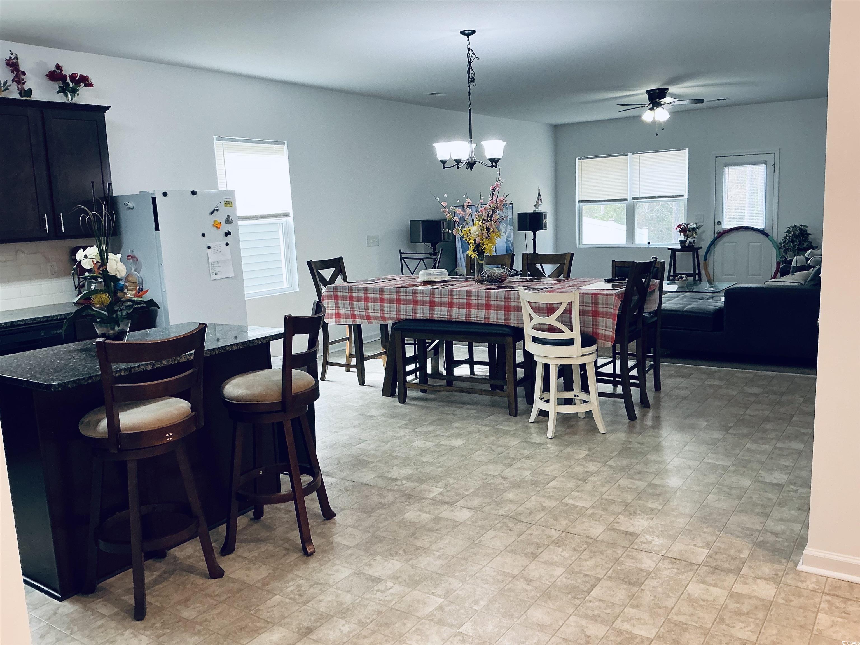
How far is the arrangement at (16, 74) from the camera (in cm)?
469.8
